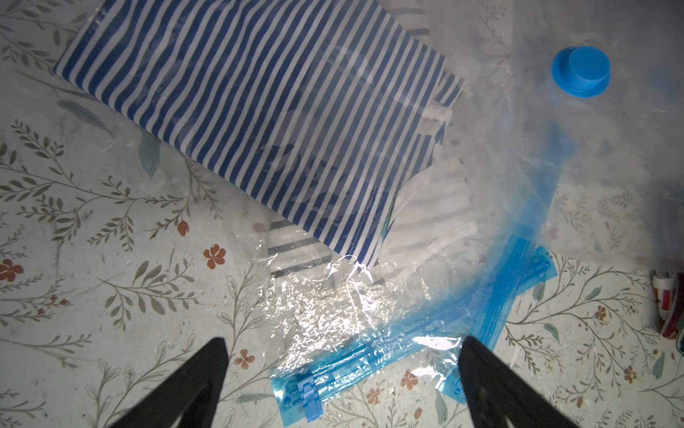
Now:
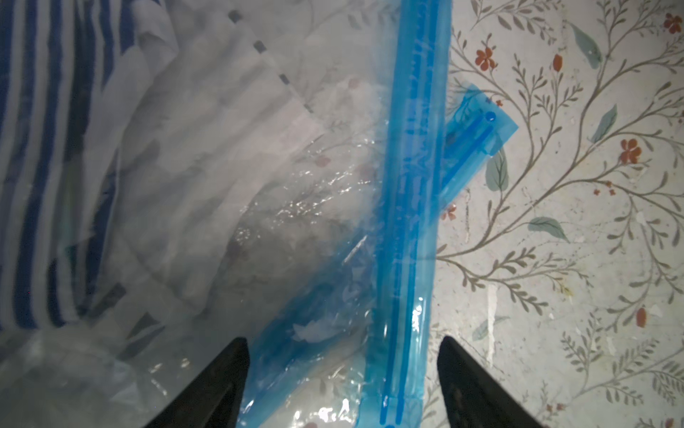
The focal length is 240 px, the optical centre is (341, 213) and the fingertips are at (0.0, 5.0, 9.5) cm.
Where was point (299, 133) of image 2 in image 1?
[469, 229]
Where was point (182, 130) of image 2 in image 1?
[422, 199]
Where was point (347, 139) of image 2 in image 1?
[481, 239]
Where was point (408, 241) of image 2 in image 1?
[498, 305]
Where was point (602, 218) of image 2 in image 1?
[578, 340]
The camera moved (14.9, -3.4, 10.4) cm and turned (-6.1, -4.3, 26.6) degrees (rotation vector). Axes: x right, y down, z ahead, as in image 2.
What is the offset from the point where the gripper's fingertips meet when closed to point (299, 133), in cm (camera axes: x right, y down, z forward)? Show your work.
Match in image 1: (469, 229)
Lens distortion: small
Corrected for the turn = (469, 229) rotated by (6.1, 4.3, -26.6) degrees = (481, 138)
Shift in x = 481 - 299 = 182 px
Pixels from centre = 481 - 341 = 140 px
Depth = (focal length * move right - pixels from centre * move ahead) / shift = (240 * 14.9 - 140 * 10.4) / 182 = (3576 - 1456) / 182 = 2120 / 182 = 11.6 cm
Right of the camera: about -2.0 cm
Down from the camera: about -3.6 cm
Offset = (right, down, depth) - fingertips = (-2.0, -3.6, 11.6) - (0.0, 5.0, 9.5) = (-2.0, -8.6, 2.1) cm
Between the fingers? no
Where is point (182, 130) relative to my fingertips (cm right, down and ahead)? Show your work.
Match in image 1: (422, 199)
Lens distortion: small
Corrected for the turn = (422, 199) rotated by (6.1, 4.3, -26.6) degrees = (422, 132)
Shift in x = 422 - 182 = 240 px
Pixels from centre = 422 - 341 = 81 px
Depth = (focal length * move right - pixels from centre * move ahead) / shift = (240 * 14.9 - 81 * 10.4) / 240 = (3576 - 842.4) / 240 = 2733.6 / 240 = 11.4 cm
Right of the camera: about -7.6 cm
Down from the camera: about -3.7 cm
Offset = (right, down, depth) - fingertips = (-7.6, -3.7, 11.4) - (0.0, 5.0, 9.5) = (-7.6, -8.7, 1.9) cm
Between the fingers? no
